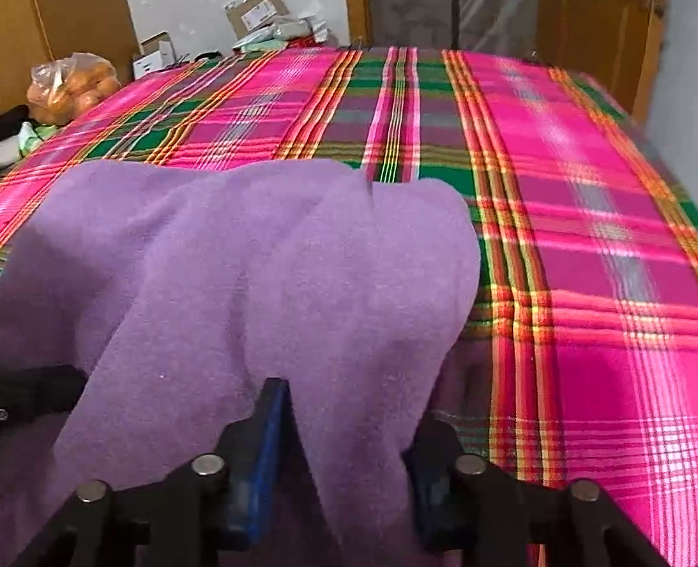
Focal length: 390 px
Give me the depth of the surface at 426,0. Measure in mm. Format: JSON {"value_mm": 1382}
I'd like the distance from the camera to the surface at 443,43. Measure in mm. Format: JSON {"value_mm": 1534}
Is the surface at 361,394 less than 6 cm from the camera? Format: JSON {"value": false}
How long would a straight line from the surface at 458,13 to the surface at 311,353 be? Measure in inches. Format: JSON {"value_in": 73.6}
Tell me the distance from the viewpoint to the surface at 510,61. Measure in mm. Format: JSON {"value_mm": 444}
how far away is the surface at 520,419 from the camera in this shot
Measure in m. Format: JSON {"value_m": 0.129}
